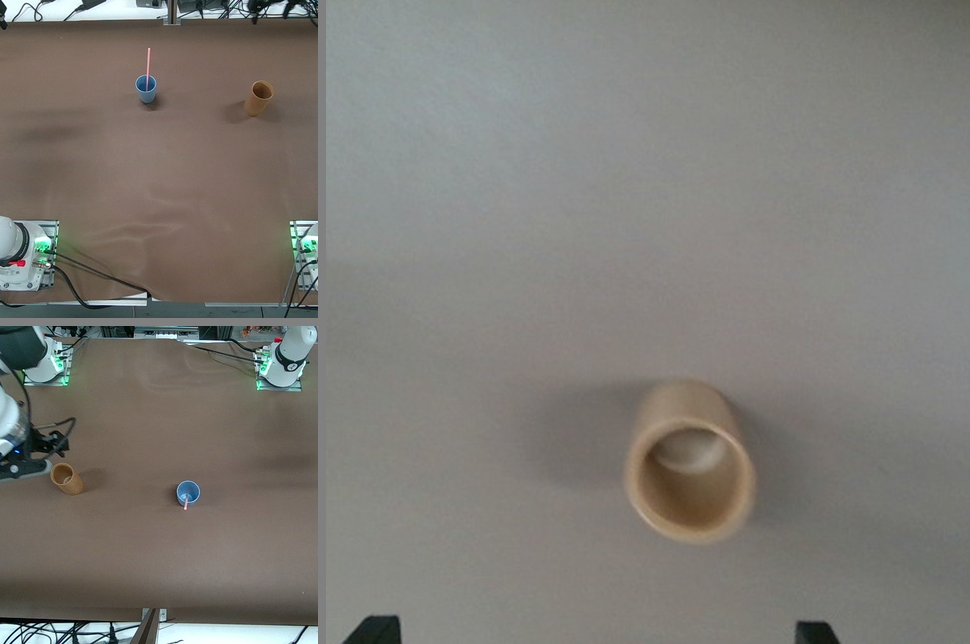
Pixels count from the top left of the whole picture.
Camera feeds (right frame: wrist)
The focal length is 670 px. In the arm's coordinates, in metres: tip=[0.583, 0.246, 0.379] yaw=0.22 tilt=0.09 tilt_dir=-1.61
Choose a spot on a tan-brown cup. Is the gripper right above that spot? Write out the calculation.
Tan-brown cup: at (690, 461)
Going straight down, the gripper lands at: (640, 372)
Offset right in the image ≈ 0.038 m
Offset up in the image ≈ -0.071 m
Image right, in the arm's axes = (cos(yaw), sin(yaw)) = (cos(0.22), sin(0.22)) = (0.976, 0.218)
Image up, in the arm's axes = (-sin(yaw), cos(yaw)) = (-0.218, 0.976)
Move = offset right × image right + offset up × image up = 0.038 × (0.976, 0.218) + (-0.071) × (-0.218, 0.976) = (0.053, -0.061) m
Goal = tip + move = (0.583, 0.246) + (0.053, -0.061) = (0.636, 0.185) m
Length of the move = √(0.053² + (-0.061)²) = 0.081 m
Lined up (within 0.02 m)? 0.081 ≥ 0.02, so no
